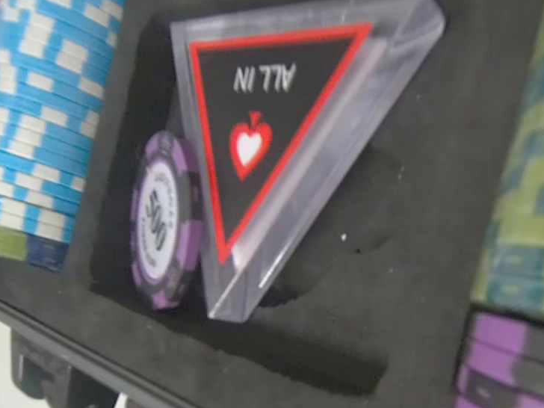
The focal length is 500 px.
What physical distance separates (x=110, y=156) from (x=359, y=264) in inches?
3.53

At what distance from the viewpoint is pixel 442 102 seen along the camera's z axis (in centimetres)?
8.9

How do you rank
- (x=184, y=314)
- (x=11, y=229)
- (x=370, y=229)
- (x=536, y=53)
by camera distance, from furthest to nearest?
(x=11, y=229) > (x=184, y=314) > (x=370, y=229) > (x=536, y=53)

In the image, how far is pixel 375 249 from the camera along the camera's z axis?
92 millimetres

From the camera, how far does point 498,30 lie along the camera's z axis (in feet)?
0.28

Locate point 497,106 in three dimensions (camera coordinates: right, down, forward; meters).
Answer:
(0.037, -0.014, 0.081)

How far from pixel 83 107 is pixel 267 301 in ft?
0.29

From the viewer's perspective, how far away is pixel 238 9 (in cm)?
13.1

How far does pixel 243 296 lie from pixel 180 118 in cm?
6.1

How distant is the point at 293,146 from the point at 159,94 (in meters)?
0.06

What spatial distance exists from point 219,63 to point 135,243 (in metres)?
0.05

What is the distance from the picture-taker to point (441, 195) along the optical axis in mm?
85

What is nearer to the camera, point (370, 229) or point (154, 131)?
point (370, 229)

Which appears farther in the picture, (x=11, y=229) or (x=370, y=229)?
(x=11, y=229)

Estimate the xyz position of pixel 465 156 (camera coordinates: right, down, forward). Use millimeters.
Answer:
(33, -7, 83)

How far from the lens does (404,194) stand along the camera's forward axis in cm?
9.0

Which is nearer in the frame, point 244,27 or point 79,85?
point 244,27

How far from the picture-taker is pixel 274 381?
9.3cm

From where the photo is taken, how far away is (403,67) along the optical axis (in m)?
0.10

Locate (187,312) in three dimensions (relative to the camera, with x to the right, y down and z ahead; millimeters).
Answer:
(-20, 26, 124)

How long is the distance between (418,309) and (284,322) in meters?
0.03

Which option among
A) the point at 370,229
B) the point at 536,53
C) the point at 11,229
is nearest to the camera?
the point at 536,53

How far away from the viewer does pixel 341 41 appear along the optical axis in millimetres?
105
